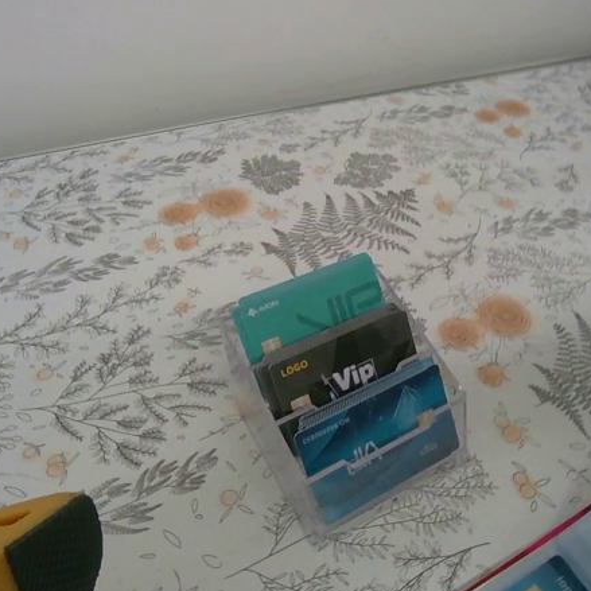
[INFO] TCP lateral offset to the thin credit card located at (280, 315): left by 3.8 cm
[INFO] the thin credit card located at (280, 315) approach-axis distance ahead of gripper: 20.1 cm
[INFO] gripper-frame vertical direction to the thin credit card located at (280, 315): down
